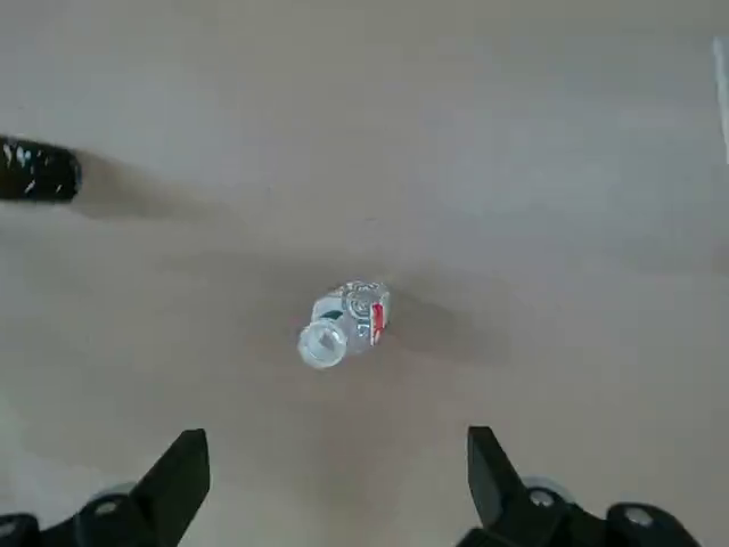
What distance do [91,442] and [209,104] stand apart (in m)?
0.559

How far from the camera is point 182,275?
2.052 ft

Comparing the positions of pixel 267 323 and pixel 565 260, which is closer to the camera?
pixel 565 260

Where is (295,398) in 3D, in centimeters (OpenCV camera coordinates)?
(-9.7, 17.0, 61.0)

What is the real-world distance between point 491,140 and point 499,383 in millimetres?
294

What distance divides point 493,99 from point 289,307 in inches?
14.22

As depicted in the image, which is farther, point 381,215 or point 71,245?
point 71,245

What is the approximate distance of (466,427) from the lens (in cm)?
56.2

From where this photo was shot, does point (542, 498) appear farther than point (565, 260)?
No

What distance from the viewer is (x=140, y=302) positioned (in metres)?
0.647

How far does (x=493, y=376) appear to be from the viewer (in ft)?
1.792

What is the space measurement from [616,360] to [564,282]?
110 millimetres

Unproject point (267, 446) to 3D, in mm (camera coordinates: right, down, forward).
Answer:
(-142, 244, 629)

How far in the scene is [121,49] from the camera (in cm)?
60.2

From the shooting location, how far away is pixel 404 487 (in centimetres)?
59.1

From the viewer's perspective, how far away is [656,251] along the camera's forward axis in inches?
19.20

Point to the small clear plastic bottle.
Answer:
[347, 324]

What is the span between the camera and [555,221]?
508 mm
